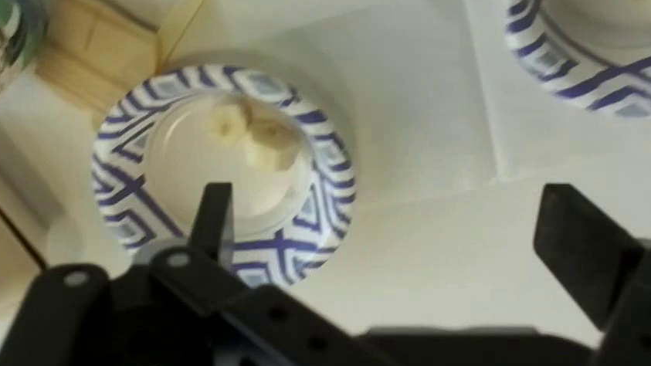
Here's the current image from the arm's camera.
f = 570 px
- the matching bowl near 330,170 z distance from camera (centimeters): 31.1
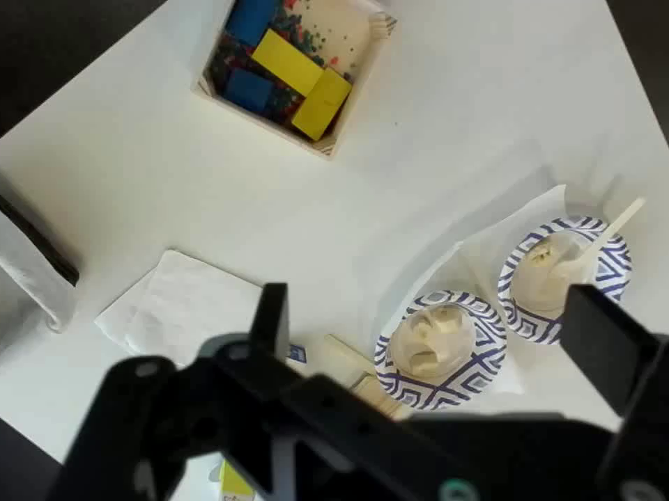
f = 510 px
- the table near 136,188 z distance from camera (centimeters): 49.1
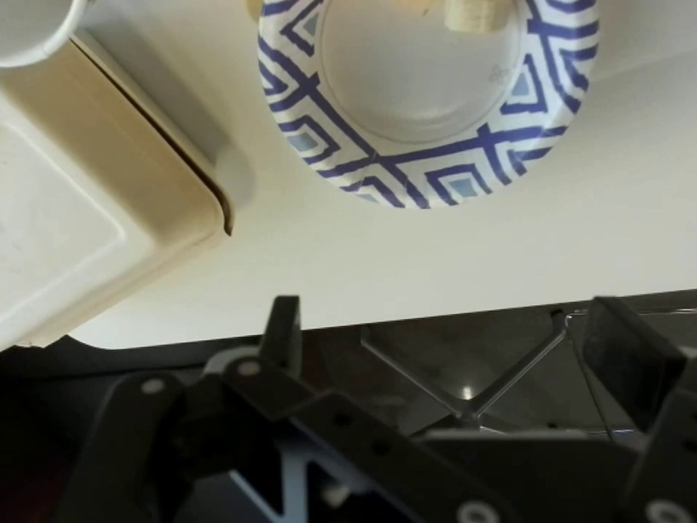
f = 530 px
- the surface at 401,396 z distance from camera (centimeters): 150.2
